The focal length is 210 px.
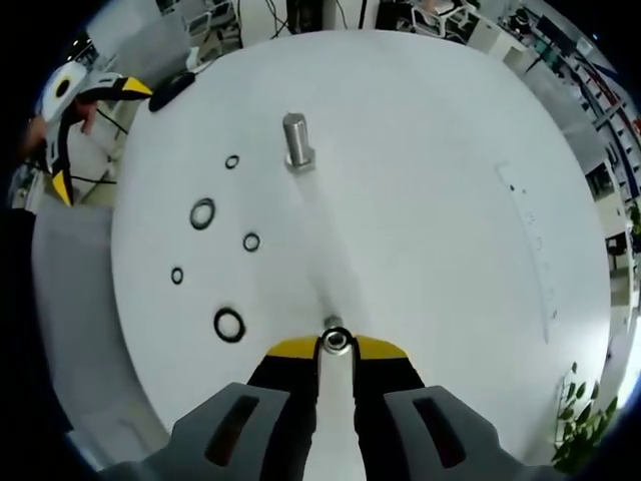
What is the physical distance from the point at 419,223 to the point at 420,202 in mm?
24

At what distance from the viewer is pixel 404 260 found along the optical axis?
191 millimetres

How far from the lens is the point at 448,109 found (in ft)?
0.788

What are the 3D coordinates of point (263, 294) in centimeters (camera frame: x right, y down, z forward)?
(-5.8, 4.4, 18.2)

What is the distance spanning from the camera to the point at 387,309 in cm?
18.1

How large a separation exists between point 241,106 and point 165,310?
0.900 feet

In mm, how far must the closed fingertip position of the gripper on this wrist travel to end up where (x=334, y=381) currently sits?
75

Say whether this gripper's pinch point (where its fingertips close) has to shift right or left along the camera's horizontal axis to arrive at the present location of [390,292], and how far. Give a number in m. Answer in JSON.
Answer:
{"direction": "right", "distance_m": 0.052}

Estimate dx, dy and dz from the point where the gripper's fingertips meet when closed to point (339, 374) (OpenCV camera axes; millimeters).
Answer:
(6, 56, 42)

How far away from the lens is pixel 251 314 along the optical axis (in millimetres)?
178

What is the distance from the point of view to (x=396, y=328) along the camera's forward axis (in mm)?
177

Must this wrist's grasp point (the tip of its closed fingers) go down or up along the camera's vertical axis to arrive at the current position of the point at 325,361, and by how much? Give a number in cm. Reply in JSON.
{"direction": "down", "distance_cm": 4.2}

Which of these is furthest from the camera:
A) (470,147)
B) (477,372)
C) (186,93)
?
(186,93)

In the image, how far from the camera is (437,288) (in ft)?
0.608

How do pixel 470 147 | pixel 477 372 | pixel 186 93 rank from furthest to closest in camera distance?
pixel 186 93 > pixel 470 147 > pixel 477 372

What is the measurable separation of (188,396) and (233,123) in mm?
336

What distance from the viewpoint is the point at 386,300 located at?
0.183 metres

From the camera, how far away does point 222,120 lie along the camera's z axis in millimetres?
226

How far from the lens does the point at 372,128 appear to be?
22.3 centimetres

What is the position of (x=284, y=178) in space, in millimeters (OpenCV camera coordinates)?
(-44, -67, 206)

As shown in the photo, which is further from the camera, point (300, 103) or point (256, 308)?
point (300, 103)

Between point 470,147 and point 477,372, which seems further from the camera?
point 470,147

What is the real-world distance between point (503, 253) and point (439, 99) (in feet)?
0.815

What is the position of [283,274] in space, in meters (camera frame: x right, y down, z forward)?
(-0.040, 0.026, 0.186)

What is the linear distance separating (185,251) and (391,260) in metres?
0.209

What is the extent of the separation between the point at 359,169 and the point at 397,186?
43 millimetres

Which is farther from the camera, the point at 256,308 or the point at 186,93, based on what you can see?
the point at 186,93
